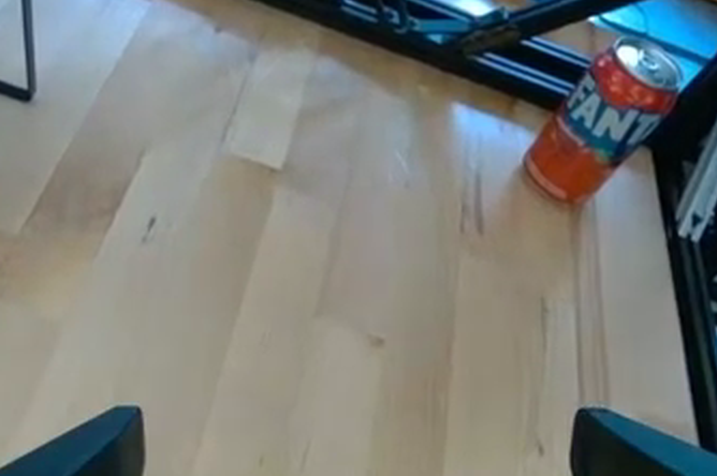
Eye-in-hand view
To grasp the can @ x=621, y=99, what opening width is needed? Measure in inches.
Approximately 2.5 in
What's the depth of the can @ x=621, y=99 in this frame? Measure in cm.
Approximately 48.3 cm
